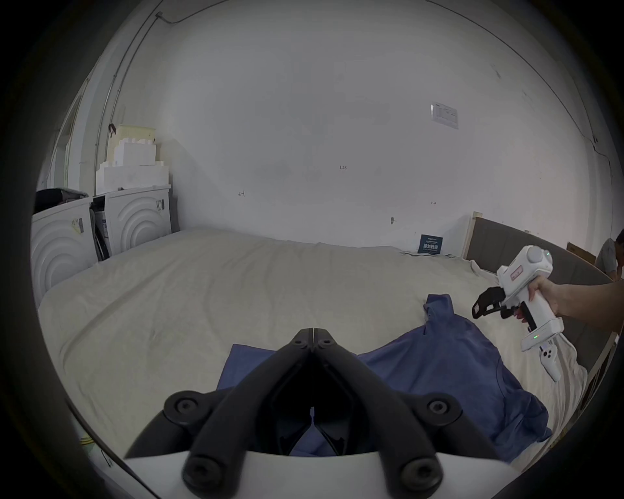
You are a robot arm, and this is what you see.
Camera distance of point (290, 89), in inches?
About 34.4 inches
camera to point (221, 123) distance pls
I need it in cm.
About 98.5 centimeters
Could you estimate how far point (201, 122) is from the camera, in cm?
About 98.9 centimeters
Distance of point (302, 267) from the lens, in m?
About 0.718 meters
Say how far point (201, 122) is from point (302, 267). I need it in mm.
About 1318 millimeters
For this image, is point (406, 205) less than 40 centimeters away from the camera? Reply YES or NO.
NO
